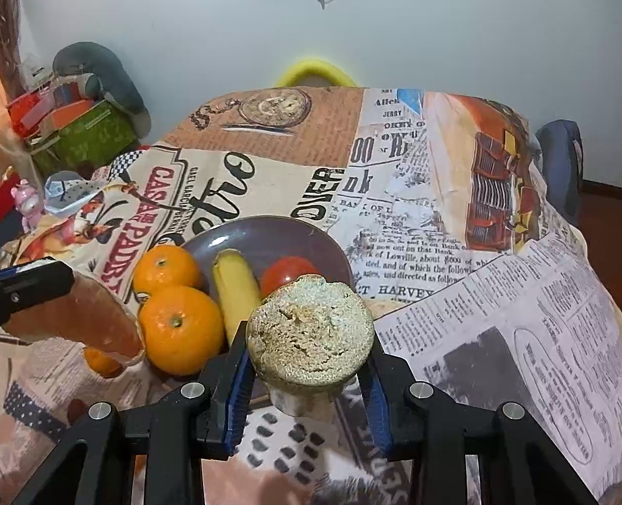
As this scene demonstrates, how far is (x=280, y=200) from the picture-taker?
1.309 feet

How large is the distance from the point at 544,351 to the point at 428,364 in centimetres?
10.5

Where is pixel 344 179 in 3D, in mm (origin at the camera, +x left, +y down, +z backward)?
(-45, -98, -414)

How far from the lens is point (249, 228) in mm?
320

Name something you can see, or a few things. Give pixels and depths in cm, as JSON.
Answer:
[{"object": "root", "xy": [79, 320], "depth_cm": 14.0}, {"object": "yellow-green husk", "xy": [310, 338], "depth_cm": 9.9}]

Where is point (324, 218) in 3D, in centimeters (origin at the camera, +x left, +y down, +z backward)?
(-1.5, -3.8, -35.3)

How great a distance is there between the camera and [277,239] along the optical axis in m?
0.306

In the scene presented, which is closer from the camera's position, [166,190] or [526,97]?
[166,190]

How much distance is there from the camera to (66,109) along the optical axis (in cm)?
99.9

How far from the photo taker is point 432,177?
36.1 centimetres

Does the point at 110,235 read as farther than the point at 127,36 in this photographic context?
No

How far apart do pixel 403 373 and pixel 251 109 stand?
533 mm

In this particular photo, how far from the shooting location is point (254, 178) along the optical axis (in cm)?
43.4

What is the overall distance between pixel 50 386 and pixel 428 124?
58.3 centimetres

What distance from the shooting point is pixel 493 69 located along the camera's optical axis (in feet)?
3.104

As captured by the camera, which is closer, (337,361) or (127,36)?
(337,361)

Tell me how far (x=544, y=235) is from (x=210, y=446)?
14.80 inches

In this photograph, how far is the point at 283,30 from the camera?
102.1 centimetres
